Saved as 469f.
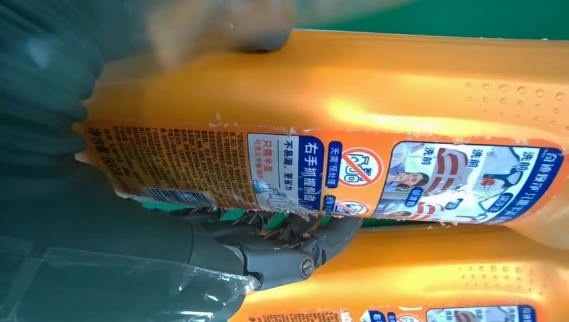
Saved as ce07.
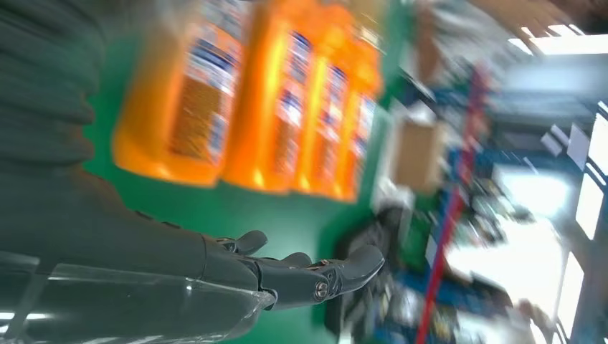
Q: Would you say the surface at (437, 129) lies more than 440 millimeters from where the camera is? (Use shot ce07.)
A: Yes
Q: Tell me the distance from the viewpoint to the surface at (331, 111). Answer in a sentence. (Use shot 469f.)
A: Measured from the camera, the surface at (331, 111) is 106 millimeters away.
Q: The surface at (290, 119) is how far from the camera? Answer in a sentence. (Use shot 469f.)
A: The surface at (290, 119) has a depth from the camera of 107 millimeters.
